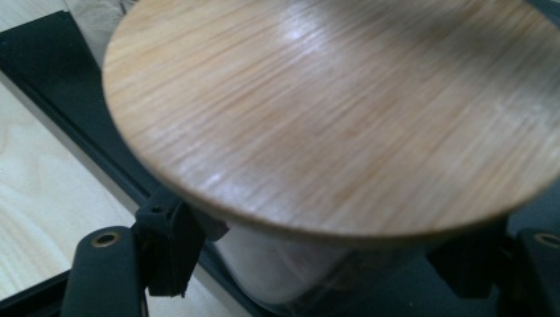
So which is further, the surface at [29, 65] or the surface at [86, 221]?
surface at [29, 65]
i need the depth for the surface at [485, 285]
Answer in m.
0.070
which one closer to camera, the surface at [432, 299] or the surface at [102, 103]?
surface at [432, 299]
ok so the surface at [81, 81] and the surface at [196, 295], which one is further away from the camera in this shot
surface at [81, 81]
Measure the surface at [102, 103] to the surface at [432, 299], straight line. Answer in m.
0.203
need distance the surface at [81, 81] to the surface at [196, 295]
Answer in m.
0.157
